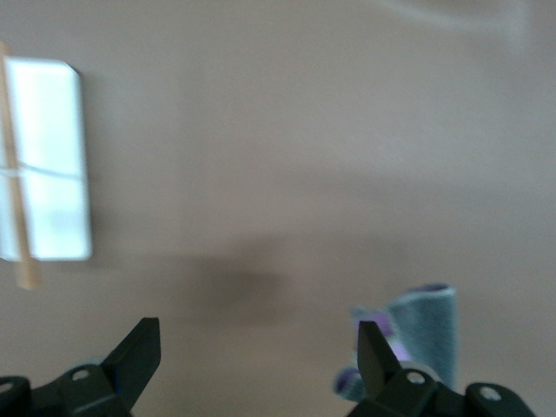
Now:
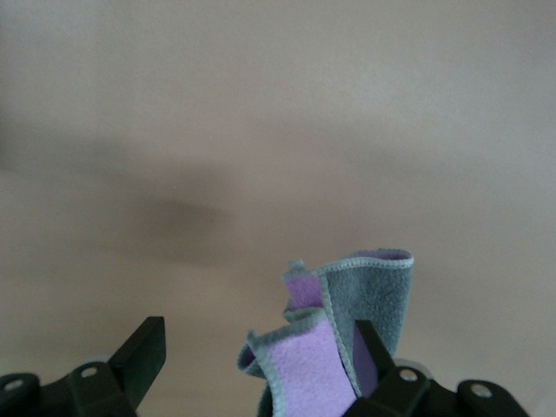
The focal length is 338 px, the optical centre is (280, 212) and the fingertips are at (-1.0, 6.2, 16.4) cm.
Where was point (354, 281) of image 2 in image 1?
[412, 311]
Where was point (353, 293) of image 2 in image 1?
[413, 320]
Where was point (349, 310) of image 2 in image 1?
[413, 334]
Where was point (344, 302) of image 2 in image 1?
[408, 329]
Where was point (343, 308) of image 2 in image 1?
[409, 333]
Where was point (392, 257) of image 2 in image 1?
[435, 289]
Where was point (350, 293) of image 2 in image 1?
[411, 321]
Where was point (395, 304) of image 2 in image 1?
[447, 325]
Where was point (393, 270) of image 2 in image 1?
[440, 299]
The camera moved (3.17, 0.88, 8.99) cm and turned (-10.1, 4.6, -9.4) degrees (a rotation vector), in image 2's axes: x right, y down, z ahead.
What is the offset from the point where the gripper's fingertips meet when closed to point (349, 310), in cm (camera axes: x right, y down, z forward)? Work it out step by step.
Same point in image 1: (413, 334)
Lens distortion: small, but the parallax is too slight for a reliable depth
Estimated depth ≈ 19.4 cm
Right of the camera = (x - centre x) × depth / focal length = (349 - 280) × 19.4 / 338 = 4.0 cm
Down from the camera = (y - centre y) × depth / focal length = (310 - 212) × 19.4 / 338 = 5.6 cm
From the fingertips = (right, down, depth) - fingertips = (4.0, 5.6, 19.4) - (-1.0, 6.2, 16.4) = (5.0, -0.6, 3.0) cm
If I closed now, would that point be between the fingertips? no
